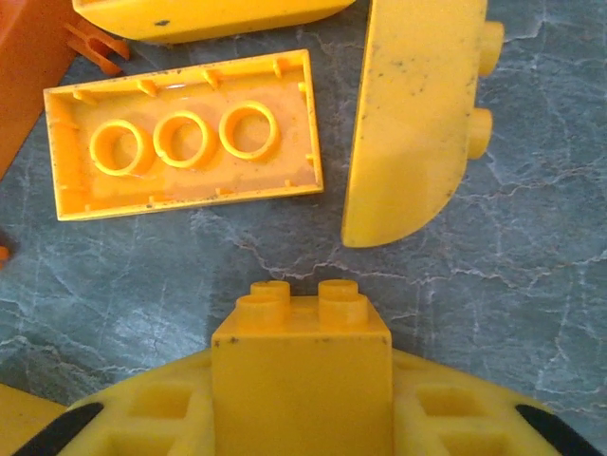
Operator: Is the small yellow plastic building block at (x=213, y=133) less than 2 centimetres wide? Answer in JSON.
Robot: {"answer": false}
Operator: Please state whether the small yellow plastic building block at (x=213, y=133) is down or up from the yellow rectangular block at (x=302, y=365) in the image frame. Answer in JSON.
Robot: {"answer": "up"}
